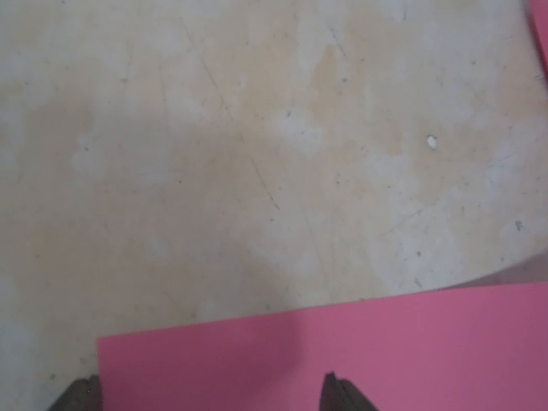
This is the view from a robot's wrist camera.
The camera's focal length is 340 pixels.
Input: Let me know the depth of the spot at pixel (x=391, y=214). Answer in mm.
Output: approximately 121 mm
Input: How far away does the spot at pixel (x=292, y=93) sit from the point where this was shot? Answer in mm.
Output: approximately 105 mm
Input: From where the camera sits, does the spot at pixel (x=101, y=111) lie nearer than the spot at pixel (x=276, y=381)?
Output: yes
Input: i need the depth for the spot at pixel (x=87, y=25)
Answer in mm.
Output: approximately 80 mm
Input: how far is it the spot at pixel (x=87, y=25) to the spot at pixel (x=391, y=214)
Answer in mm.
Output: approximately 105 mm
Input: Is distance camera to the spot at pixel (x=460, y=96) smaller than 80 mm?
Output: no
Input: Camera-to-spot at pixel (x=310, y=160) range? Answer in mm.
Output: approximately 109 mm
